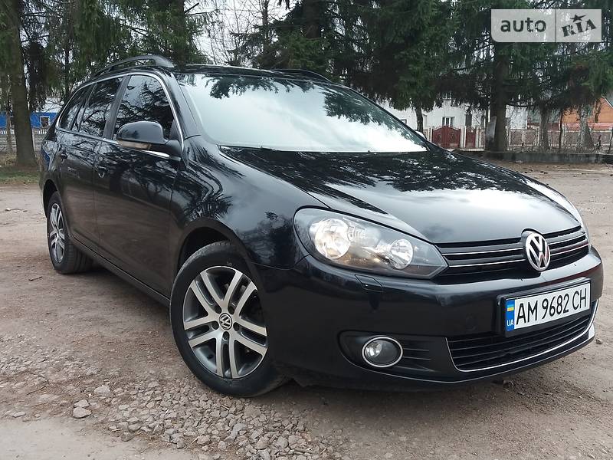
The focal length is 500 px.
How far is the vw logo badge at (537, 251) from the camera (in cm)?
180.7
